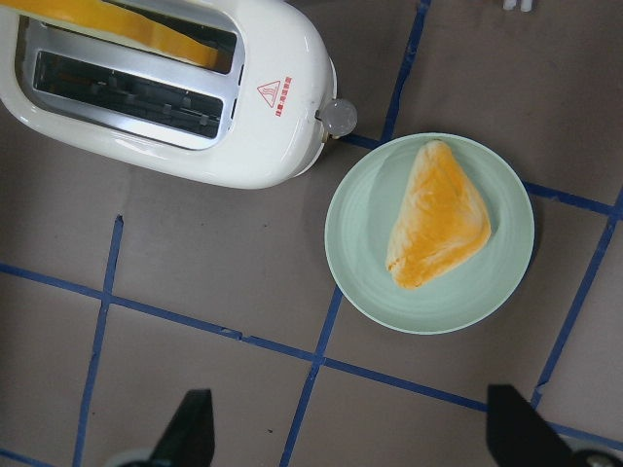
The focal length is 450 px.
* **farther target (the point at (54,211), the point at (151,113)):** The point at (54,211).
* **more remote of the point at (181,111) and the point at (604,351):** The point at (604,351).
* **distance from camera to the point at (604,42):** 41 centimeters.
